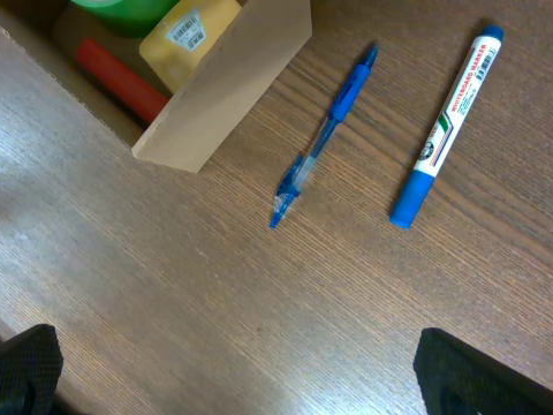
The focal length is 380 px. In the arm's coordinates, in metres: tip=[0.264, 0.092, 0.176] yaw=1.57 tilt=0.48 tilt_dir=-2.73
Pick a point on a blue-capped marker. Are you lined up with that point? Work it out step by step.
Blue-capped marker: pixel (487, 44)
Going straight down, the gripper lands at: (292, 256)
Error right in the image ~ 0.124 m
Error up in the image ~ 0.139 m
Image right, in the arm's axes = (cos(yaw), sin(yaw)) = (cos(1.57), sin(1.57)) = (0.001, 1.000)
Image up, in the arm's axes = (-sin(yaw), cos(yaw)) = (-1.000, 0.001)
Move = error right * image right + error up * image up = 0.124 * (0.001, 1.000) + 0.139 * (-1.000, 0.001) = (-0.139, 0.124) m
Target = tip + move = (0.264, 0.092) + (-0.139, 0.124) = (0.125, 0.216) m
Length of the move = sqrt((-0.139)**2 + 0.124**2) = 0.186 m
Lined up (within 0.02 m)? 0.186 >= 0.02, so no
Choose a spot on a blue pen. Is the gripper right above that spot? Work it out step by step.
Blue pen: pixel (290, 188)
Going straight down, the gripper lands at: (292, 256)
Error right in the image ~ -0.001 m
Error up in the image ~ 0.049 m
Image right, in the arm's axes = (cos(yaw), sin(yaw)) = (cos(1.57), sin(1.57)) = (0.001, 1.000)
Image up, in the arm's axes = (-sin(yaw), cos(yaw)) = (-1.000, 0.001)
Move = error right * image right + error up * image up = -0.001 * (0.001, 1.000) + 0.049 * (-1.000, 0.001) = (-0.049, -0.001) m
Target = tip + move = (0.264, 0.092) + (-0.049, -0.001) = (0.215, 0.091) m
Length of the move = sqrt((-0.049)**2 + (-0.001)**2) = 0.049 m
Lined up (within 0.02 m)? 0.049 >= 0.02, so no
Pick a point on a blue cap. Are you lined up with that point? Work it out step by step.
Blue cap: pixel (418, 186)
Going straight down, the gripper lands at: (292, 256)
Error right in the image ~ 0.084 m
Error up in the image ~ 0.050 m
Image right, in the arm's axes = (cos(yaw), sin(yaw)) = (cos(1.57), sin(1.57)) = (0.001, 1.000)
Image up, in the arm's axes = (-sin(yaw), cos(yaw)) = (-1.000, 0.001)
Move = error right * image right + error up * image up = 0.084 * (0.001, 1.000) + 0.050 * (-1.000, 0.001) = (-0.050, 0.084) m
Target = tip + move = (0.264, 0.092) + (-0.050, 0.084) = (0.214, 0.176) m
Length of the move = sqrt((-0.050)**2 + 0.084**2) = 0.098 m
Lined up (within 0.02 m)? 0.098 >= 0.02, so no
